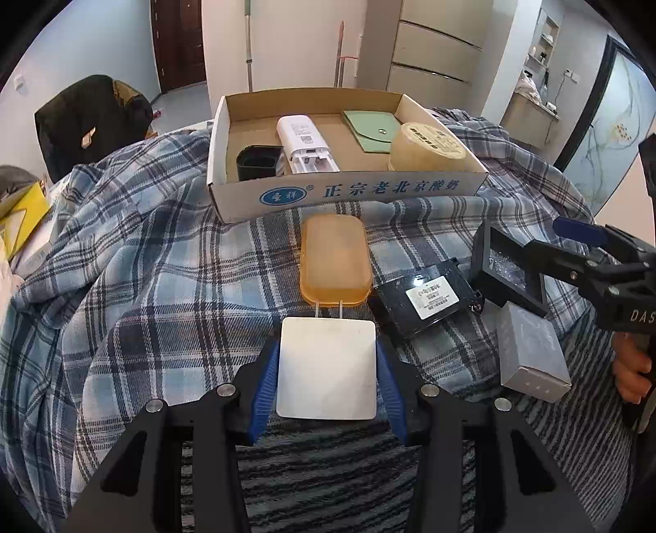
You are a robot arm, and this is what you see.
Camera distance of the flat white square box near x=327, y=369 in centimeters? Say it as you would aloud.
eleven centimetres
How far back from the lens is the cardboard tray near x=349, y=193 in centimeters? Say it as you would aloud.
seventeen centimetres
Between the white remote near x=306, y=144 and the green pouch near x=371, y=131, which is further from where the shot was taken?
the green pouch
What's the z-distance of the black labelled box near x=427, y=299 from the camera in centimeters? Say it as you would aloud.
thirteen centimetres
Depth-wise, which is further back, the orange case near x=334, y=263 or the round yellow tub near x=429, y=148?
the round yellow tub
Of the spot at pixel x=501, y=105 and the spot at pixel x=126, y=198, is the latter farther from the camera? True or false?
false
